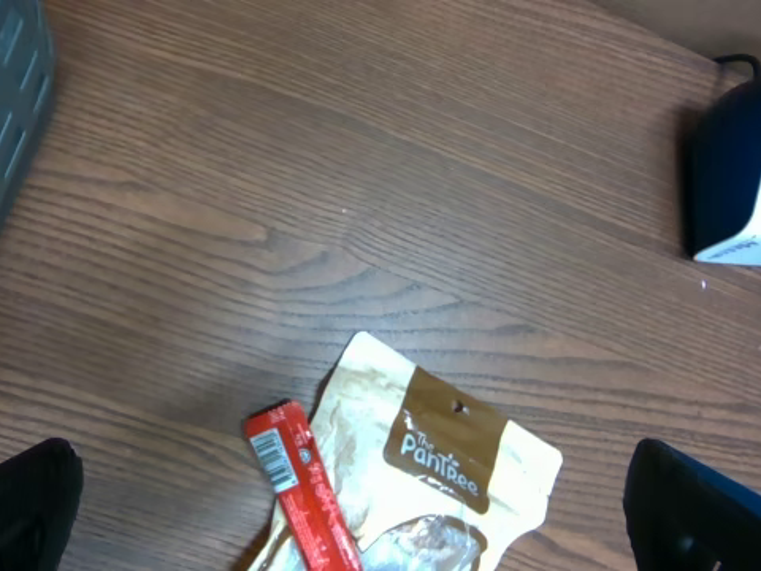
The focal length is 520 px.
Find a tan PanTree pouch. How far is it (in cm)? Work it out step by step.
Location: (443, 473)
Endpoints: (313, 419), (513, 539)
Span in pixels = √((513 - 313)² + (539 - 419)²) = 233 px
Real span ≈ 13.9 cm
Distance = focal length × real span / span in pixels = 520 × 13.9 / 233 = 31.0 cm
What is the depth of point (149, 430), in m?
0.28
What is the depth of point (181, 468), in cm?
28.6
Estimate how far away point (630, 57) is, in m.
0.39
